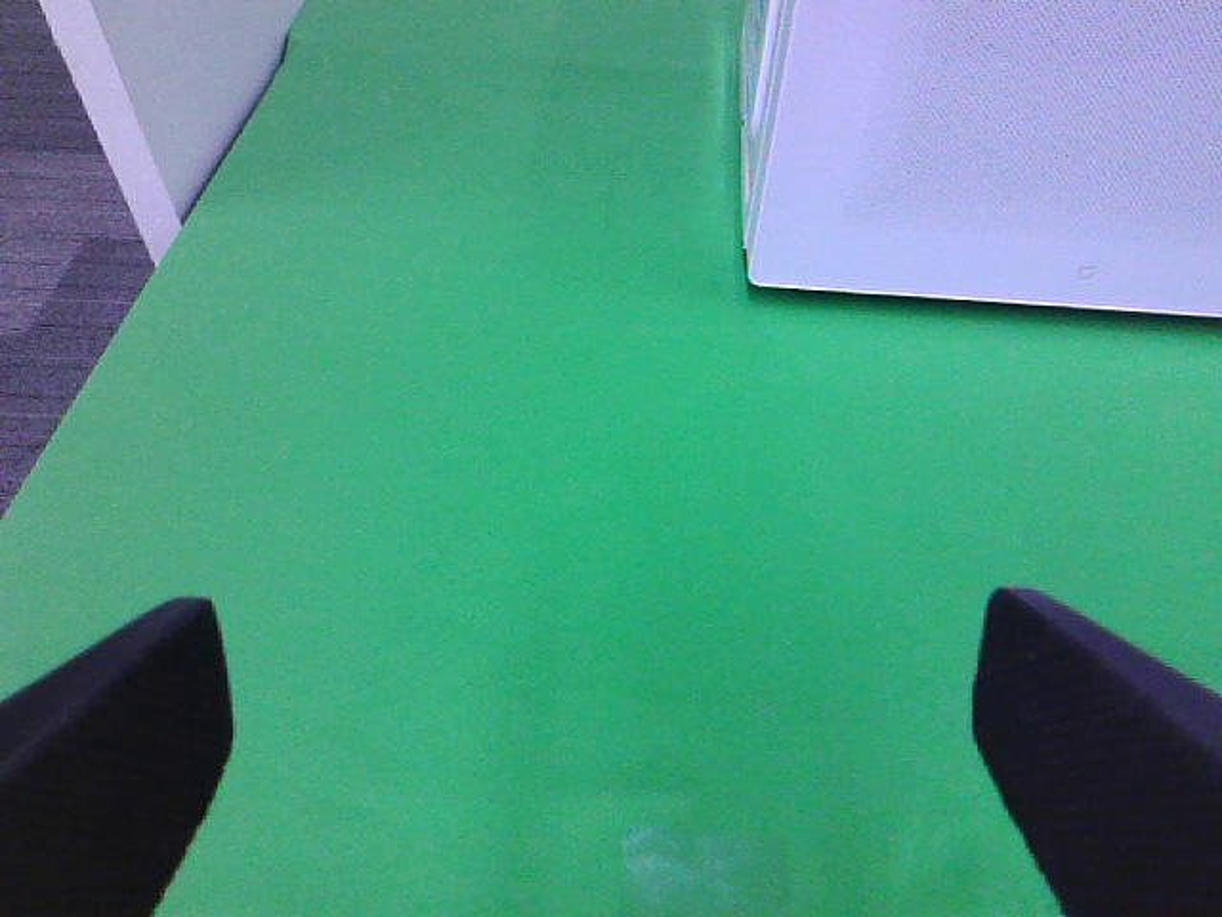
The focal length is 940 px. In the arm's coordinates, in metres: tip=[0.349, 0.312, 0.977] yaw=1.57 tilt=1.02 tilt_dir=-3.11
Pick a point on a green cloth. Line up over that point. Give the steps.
Green cloth: pixel (600, 553)
Where the gripper would land: below the image
Offset right in the image ~ -0.008 m
Offset up in the image ~ 0.167 m
Image right, in the arm's axes = (cos(yaw), sin(yaw)) = (cos(1.57), sin(1.57)) = (0.001, 1.000)
Image up, in the arm's axes = (-sin(yaw), cos(yaw)) = (-1.000, 0.001)
Move = offset right * image right + offset up * image up = -0.008 * (0.001, 1.000) + 0.167 * (-1.000, 0.001) = (-0.167, -0.008) m
New position = tip + move = (0.349, 0.312) + (-0.167, -0.008) = (0.182, 0.304) m
Distance to move = sqrt((-0.167)**2 + (-0.008)**2) = 0.167 m
Lined up before the move (within 0.02 m)? 0.167 >= 0.02, so no
